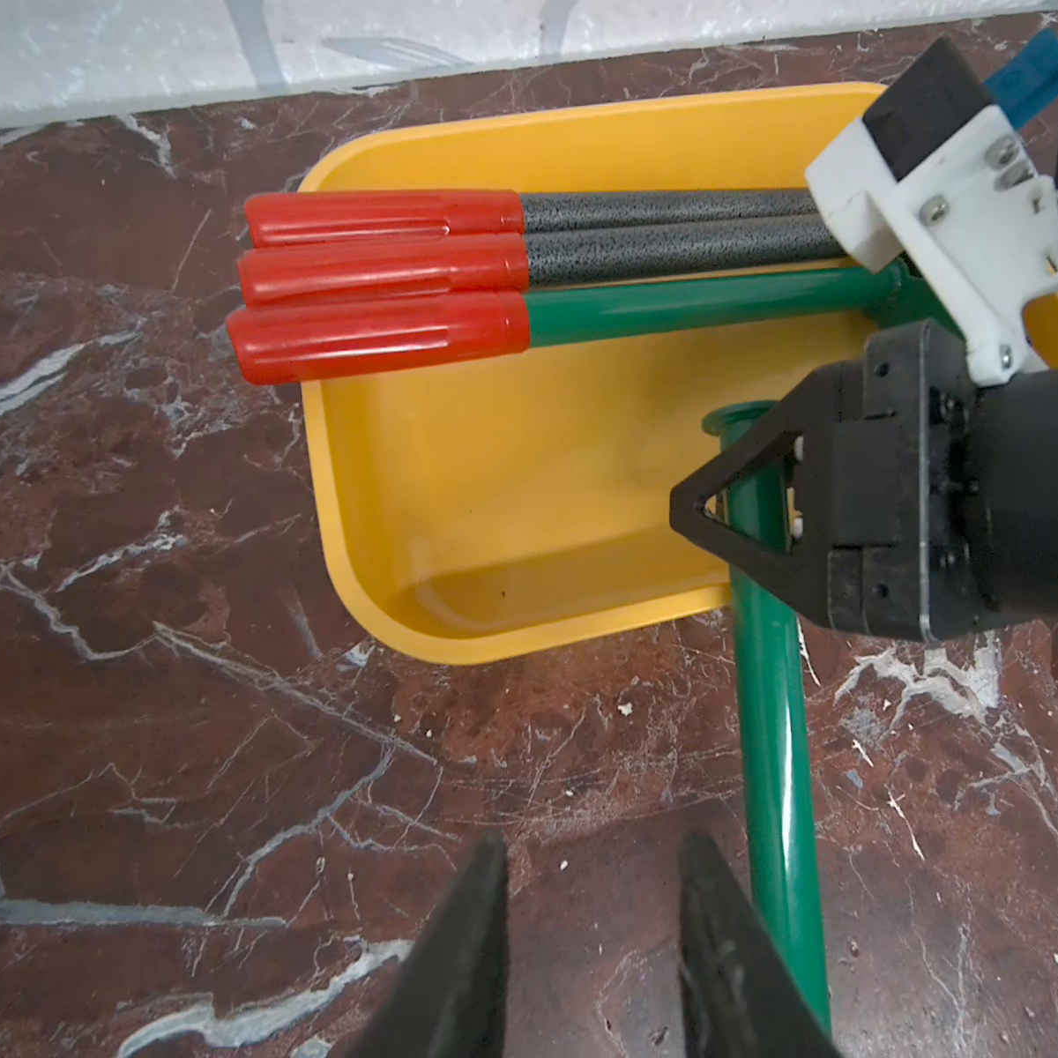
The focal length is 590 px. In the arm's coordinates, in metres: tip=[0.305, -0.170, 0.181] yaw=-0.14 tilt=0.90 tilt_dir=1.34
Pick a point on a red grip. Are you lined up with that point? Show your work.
Red grip: at (295, 343)
Going straight down, the gripper lands at: (554, 831)
Offset right in the picture ≈ -0.100 m
Offset up in the picture ≈ 0.152 m
Picture right, in the arm's axes = (cos(yaw), sin(yaw)) = (cos(-0.14), sin(-0.14)) = (0.990, -0.140)
Picture up, in the arm's axes = (-sin(yaw), cos(yaw)) = (0.140, 0.990)
Move = offset right * picture right + offset up * picture up = -0.100 * (0.990, -0.140) + 0.152 * (0.140, 0.990) = (-0.078, 0.164) m
Target = tip + move = (0.305, -0.170) + (-0.078, 0.164) = (0.227, -0.006) m
Distance to move = sqrt((-0.078)^2 + 0.164^2) = 0.182 m
Lined up (within 0.02 m)? 0.182 >= 0.02, so no
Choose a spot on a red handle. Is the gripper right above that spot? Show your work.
Red handle: at (354, 270)
Going straight down, the gripper lands at: (554, 831)
Offset right in the picture ≈ -0.085 m
Offset up in the picture ≈ 0.187 m
Picture right, in the arm's axes = (cos(yaw), sin(yaw)) = (cos(-0.14), sin(-0.14)) = (0.990, -0.140)
Picture up, in the arm's axes = (-sin(yaw), cos(yaw)) = (0.140, 0.990)
Move = offset right * picture right + offset up * picture up = -0.085 * (0.990, -0.140) + 0.187 * (0.140, 0.990) = (-0.058, 0.197) m
Target = tip + move = (0.305, -0.170) + (-0.058, 0.197) = (0.247, 0.027) m
Distance to move = sqrt((-0.058)^2 + 0.197^2) = 0.205 m
Lined up (within 0.02 m)? 0.205 >= 0.02, so no
